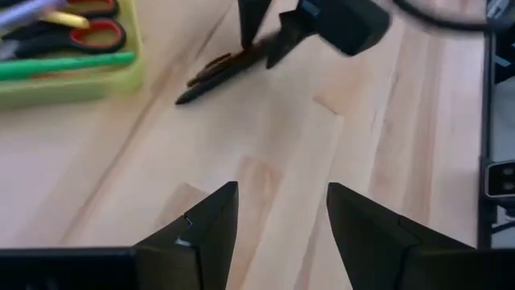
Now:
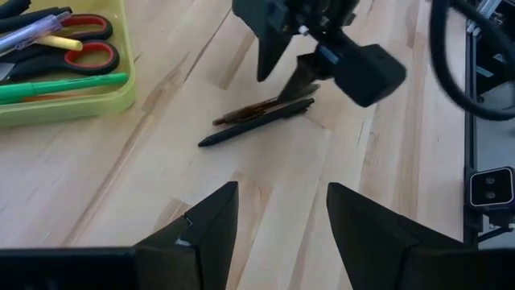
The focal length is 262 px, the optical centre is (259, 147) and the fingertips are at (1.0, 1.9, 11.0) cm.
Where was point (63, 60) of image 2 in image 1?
[69, 37]
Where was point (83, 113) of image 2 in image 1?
[89, 94]
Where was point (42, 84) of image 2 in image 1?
[47, 63]
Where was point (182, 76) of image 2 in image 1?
[191, 56]
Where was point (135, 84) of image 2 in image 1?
[143, 63]
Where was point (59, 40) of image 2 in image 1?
[65, 18]
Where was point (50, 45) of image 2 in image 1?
[55, 22]
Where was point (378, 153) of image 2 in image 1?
[392, 141]
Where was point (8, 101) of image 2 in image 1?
[13, 78]
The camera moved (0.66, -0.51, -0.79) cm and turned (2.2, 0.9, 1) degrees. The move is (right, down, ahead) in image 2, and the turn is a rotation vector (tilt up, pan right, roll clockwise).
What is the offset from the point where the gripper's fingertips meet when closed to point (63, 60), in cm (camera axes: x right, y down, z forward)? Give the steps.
In image 1: (69, 37)
Lens distortion: small
Without the rotation = (69, 37) rotated by (-2.2, -0.9, -1) degrees = (64, 51)
Parallax in y = 51 - 60 = -9 px, too small to triangulate
Estimated depth ≈ 24.5 cm
Right of the camera ≈ -18.7 cm
Down from the camera ≈ -8.3 cm
Offset = (right, down, depth) - fingertips = (-18.7, -8.3, 24.5) - (1.0, 1.9, 11.0) = (-19.7, -10.2, 13.5) cm
Would closing now pinch that exact spot? no
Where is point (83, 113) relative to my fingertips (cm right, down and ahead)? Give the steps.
In image 1: (89, 94)
Lens distortion: small
Without the rotation = (89, 94) rotated by (-2.2, -0.9, -1) degrees = (83, 107)
Parallax in y = 107 - 113 = -6 px, too small to triangulate
Estimated depth ≈ 23.4 cm
Right of the camera ≈ -16.0 cm
Down from the camera ≈ -3.1 cm
Offset = (right, down, depth) - fingertips = (-16.0, -3.1, 23.4) - (1.0, 1.9, 11.0) = (-17.0, -5.0, 12.4) cm
Would closing now pinch that exact spot? no
